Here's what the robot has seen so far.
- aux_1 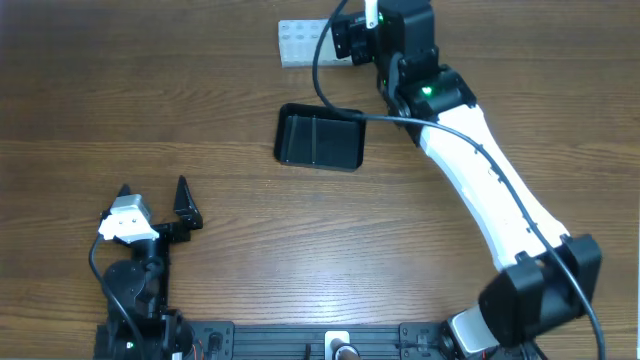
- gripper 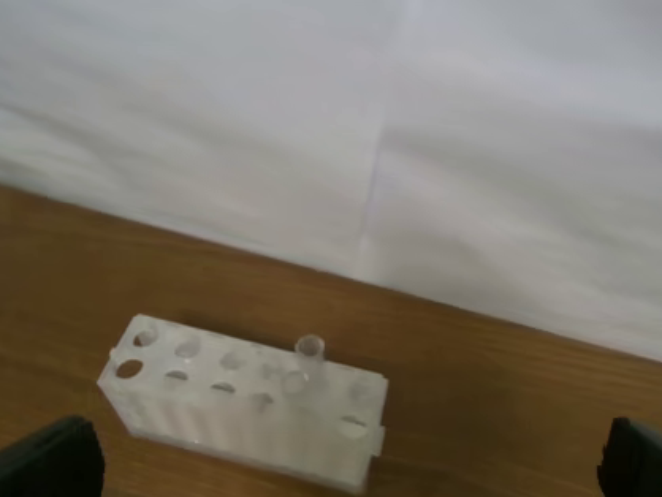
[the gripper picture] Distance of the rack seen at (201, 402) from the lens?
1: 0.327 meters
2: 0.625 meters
1
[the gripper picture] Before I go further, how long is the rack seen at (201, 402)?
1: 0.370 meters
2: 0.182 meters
2
